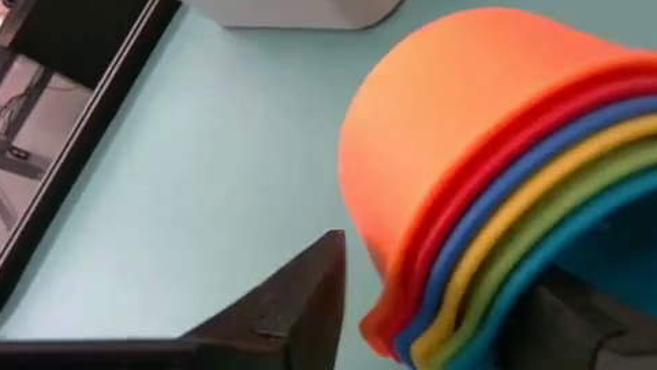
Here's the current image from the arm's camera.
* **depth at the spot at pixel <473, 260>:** 7.8 cm
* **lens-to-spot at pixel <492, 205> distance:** 7.5 cm
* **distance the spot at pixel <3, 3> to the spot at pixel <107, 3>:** 91.5 cm
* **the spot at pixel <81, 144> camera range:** 38.3 cm
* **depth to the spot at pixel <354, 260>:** 18.5 cm
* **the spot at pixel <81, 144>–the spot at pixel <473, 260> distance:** 38.5 cm
